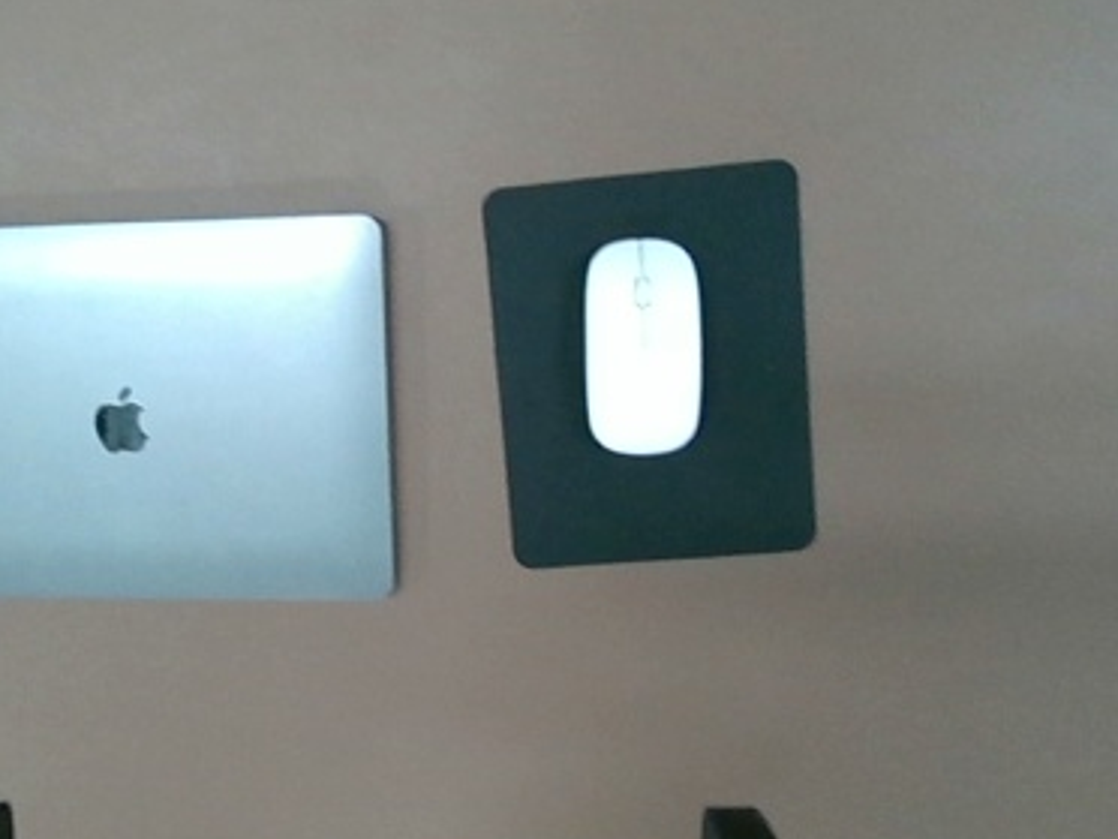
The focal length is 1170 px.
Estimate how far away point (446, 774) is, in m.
0.677
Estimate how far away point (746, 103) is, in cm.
60.1
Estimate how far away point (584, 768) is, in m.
0.667
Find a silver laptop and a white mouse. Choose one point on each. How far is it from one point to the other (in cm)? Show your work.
Silver laptop: pixel (124, 413), depth: about 65.2 cm
White mouse: pixel (644, 293), depth: about 59.7 cm
Gap in the image plane: about 28.7 cm
Depth gap = 65.2 - 59.7 = 5.5 cm
Total distance = sqrt(gap in the image plane^2 + depth gap^2) = sqrt(28.7^2 + 5.5^2) = 29.2 cm
